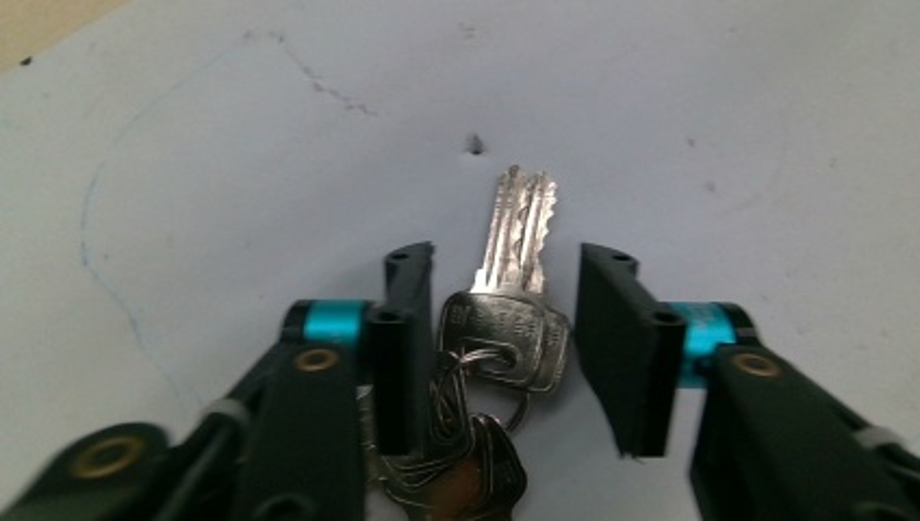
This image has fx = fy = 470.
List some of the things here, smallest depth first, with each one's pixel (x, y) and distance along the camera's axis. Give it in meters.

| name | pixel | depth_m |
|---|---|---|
| metal key ring | [480, 354] | 0.107 |
| silver metal key | [506, 311] | 0.110 |

